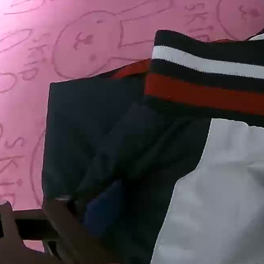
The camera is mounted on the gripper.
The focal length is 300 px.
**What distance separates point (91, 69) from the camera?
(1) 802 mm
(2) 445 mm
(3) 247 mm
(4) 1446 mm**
(3) 247 mm

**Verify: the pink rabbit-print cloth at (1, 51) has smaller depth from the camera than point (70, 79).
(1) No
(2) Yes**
(1) No

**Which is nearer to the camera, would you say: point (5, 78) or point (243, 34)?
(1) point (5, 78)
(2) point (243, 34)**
(2) point (243, 34)

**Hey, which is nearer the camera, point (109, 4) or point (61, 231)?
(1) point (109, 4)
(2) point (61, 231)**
(2) point (61, 231)

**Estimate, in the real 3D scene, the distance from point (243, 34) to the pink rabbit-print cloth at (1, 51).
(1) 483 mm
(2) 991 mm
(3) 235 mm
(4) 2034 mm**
(3) 235 mm

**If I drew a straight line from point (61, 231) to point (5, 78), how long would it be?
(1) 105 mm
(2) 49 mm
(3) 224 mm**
(3) 224 mm

